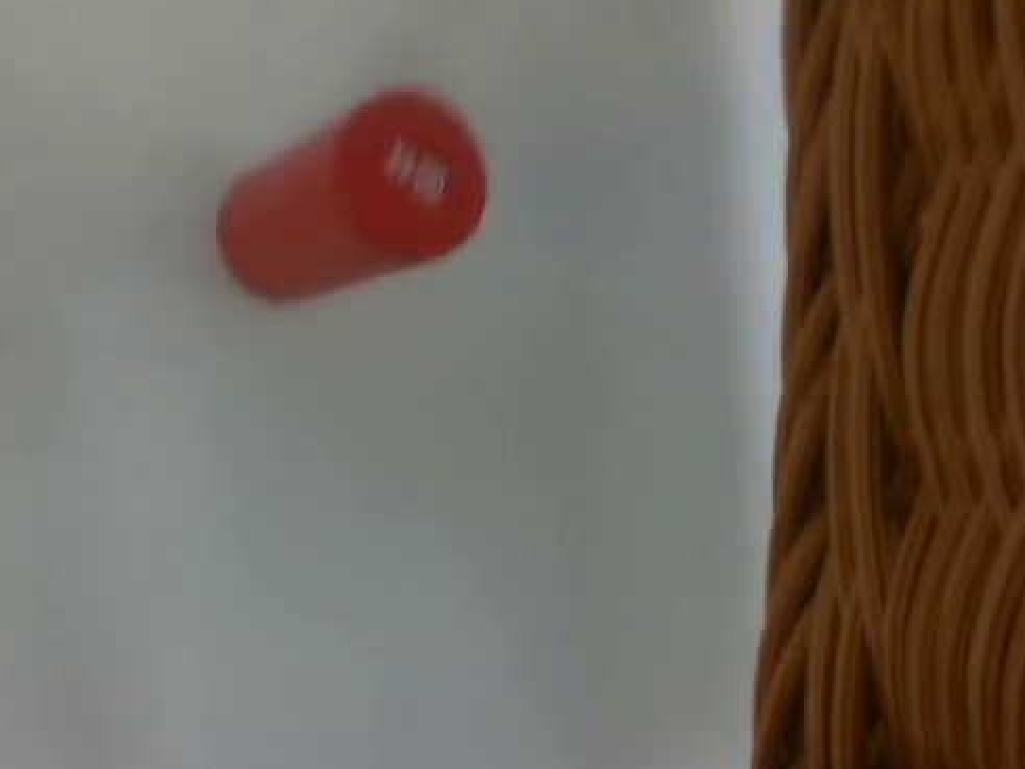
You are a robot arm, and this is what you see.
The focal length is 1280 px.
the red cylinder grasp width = 2.6 cm
